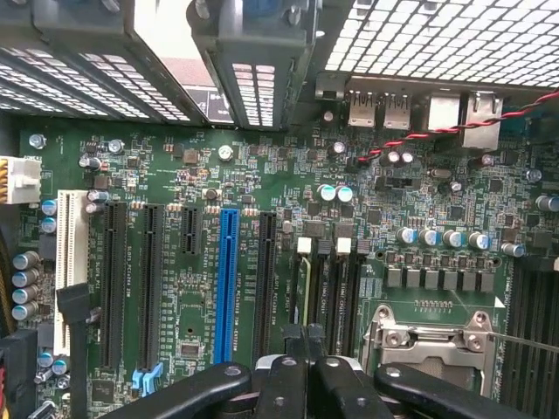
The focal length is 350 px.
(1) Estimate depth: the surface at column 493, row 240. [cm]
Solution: 19.3 centimeters
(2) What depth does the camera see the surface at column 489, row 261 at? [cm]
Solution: 19.3 centimeters
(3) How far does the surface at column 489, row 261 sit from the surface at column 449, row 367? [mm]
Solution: 64 millimeters
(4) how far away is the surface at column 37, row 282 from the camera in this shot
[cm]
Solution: 18.8 centimeters
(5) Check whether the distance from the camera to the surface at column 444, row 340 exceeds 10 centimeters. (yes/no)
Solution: yes
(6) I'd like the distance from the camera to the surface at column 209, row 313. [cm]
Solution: 19.2 centimeters
